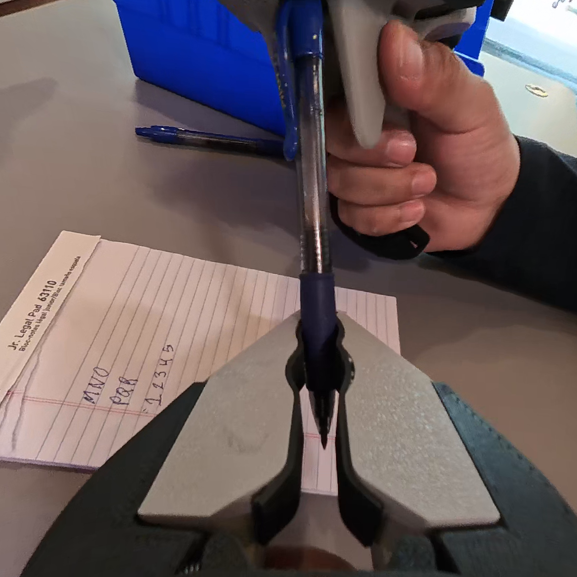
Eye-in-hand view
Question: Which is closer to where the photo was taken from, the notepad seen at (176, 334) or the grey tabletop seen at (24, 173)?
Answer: The notepad is nearer.

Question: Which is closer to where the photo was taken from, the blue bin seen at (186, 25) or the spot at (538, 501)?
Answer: The spot at (538, 501) is nearer.

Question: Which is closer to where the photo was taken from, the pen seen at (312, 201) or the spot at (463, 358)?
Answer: The pen seen at (312, 201) is nearer.

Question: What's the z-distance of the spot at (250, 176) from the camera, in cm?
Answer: Roughly 30.7 cm from the viewpoint.

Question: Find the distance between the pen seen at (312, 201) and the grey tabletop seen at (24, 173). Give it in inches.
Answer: 9.1 in or so.

